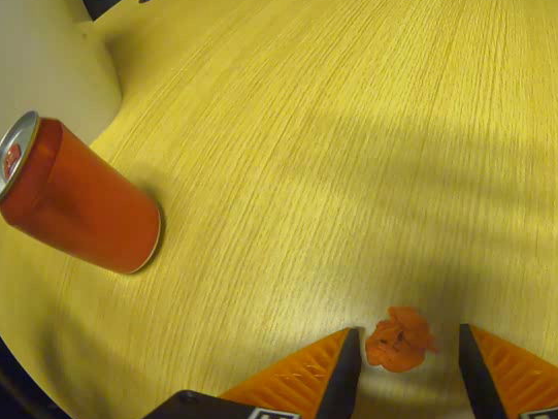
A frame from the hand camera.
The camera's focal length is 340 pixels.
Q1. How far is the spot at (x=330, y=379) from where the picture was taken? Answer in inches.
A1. I'd say 4.2 inches.

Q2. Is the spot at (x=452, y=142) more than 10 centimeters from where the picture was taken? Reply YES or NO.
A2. YES

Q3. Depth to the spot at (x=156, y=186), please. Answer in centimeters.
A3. The spot at (x=156, y=186) sits about 25.6 centimeters away.

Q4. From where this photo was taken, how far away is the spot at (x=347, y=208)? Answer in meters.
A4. I'd estimate 0.197 meters.

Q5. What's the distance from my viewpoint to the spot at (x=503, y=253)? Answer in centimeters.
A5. Approximately 15.4 centimeters.

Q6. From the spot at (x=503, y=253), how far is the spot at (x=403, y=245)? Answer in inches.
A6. Roughly 2.3 inches.

